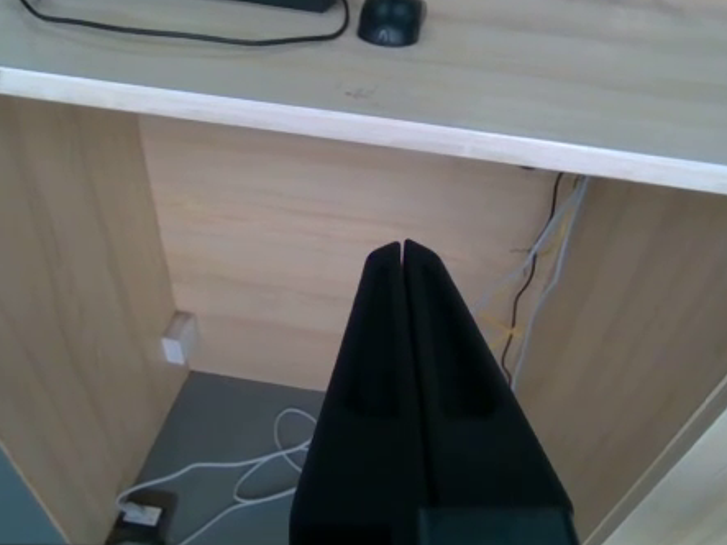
I want to know how far the point at (581, 97) is from the camera.
[A] 7.7 inches
[B] 15.2 inches
B
Give me the depth of the point at (115, 407).
[A] 40.0 inches
[B] 78.5 inches
A
So how far away from us is the point at (73, 355) in this picture?
[A] 10.1 inches
[B] 18.4 inches
[C] 33.6 inches
C
need distance the point at (73, 355) to the point at (581, 97)
[A] 32.5 inches
[B] 16.7 inches
A
how far away is the point at (40, 237) from the camera in this shot
[A] 28.5 inches
[B] 86.0 inches
[C] 149.2 inches
[D] 49.5 inches
A
In terms of distance from the camera, does the point at (591, 283) exceed the point at (269, 201)?
[A] No
[B] Yes
A
